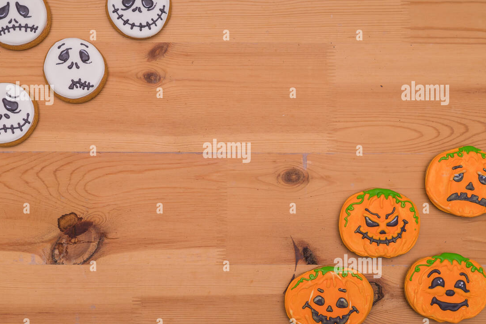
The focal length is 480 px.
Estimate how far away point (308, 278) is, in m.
0.442
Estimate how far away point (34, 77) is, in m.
0.458
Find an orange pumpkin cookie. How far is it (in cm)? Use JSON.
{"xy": [329, 299], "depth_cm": 43.6}
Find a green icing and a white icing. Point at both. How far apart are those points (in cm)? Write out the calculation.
Green icing: at (451, 260), depth ≈ 43.9 cm
White icing: at (138, 5), depth ≈ 45.3 cm
Gap in the image plane ≈ 37.7 cm
Depth gap = 45.3 − 43.9 = 1.4 cm
Straight-line distance = √(gap in the image plane² + depth gap²) = √(37.7² + 1.4²) = 37.7 cm
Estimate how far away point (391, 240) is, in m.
0.439
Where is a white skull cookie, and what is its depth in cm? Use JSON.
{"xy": [17, 16], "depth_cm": 45.0}
